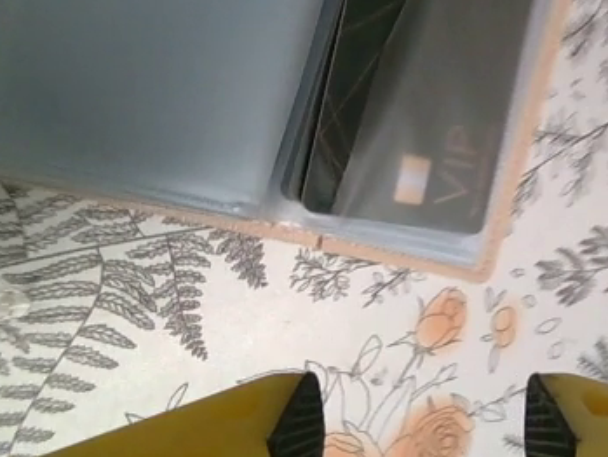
point [490, 433] depth value ... 21.2 centimeters
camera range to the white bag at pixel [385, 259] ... not in view
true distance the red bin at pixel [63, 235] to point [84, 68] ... no red bin visible
dark VIP credit card position in the image ... [432, 84]
